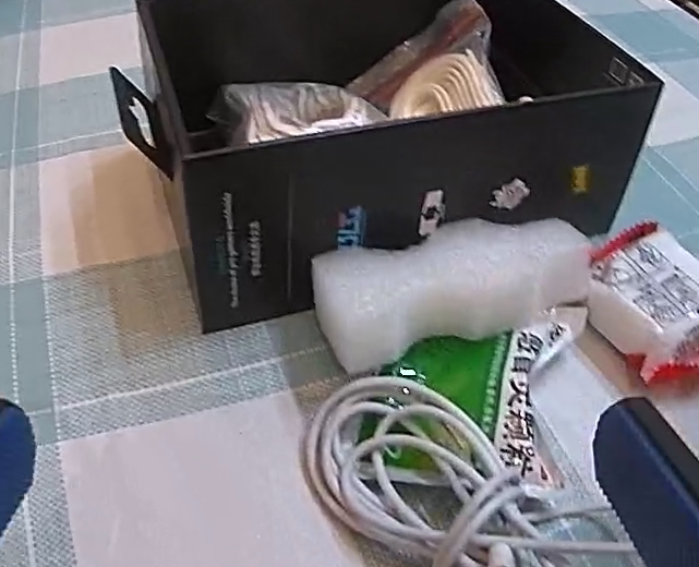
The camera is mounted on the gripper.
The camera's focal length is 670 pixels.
Which one is closer to the lens, the green-and-white sachet near 474,389 or the spot at 404,35, in this image?
A. the spot at 404,35
B. the green-and-white sachet near 474,389
B.
How far from the camera would you say the black box near 431,182 is?
A. 0.212 m
B. 0.143 m
A.
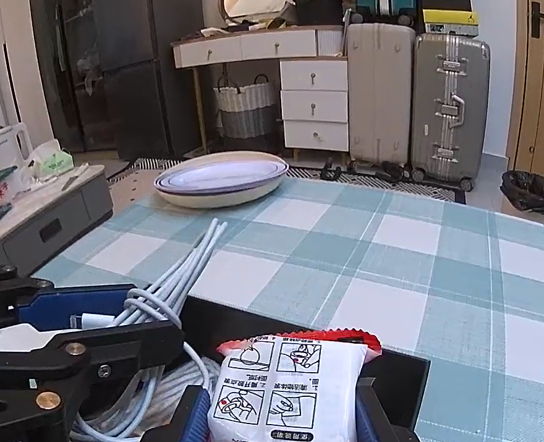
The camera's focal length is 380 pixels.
Which one is closer to the lens, the black tray near 391,389 or the red-edged packet near 292,407, in this image?
A. the red-edged packet
B. the black tray
A.
How far from the camera would you say the spot at 92,70 is?
A. 2.367 m
B. 1.113 m
C. 0.246 m
D. 0.524 m
A.
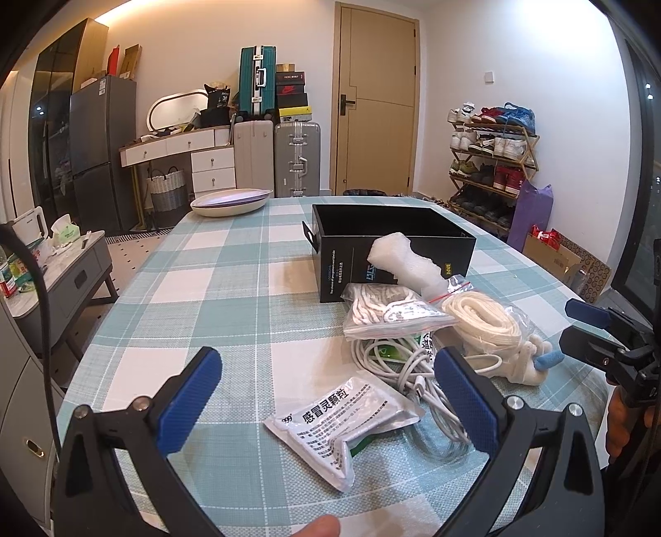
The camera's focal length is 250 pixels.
Which one is closer to the lens, the white medicine sachet near 342,425 or the foam roll near 405,260, in this image?
A. the foam roll
B. the white medicine sachet
B.
How far from the camera would you say the spot at 327,416 is?
A. 0.310 m
B. 0.145 m
B.
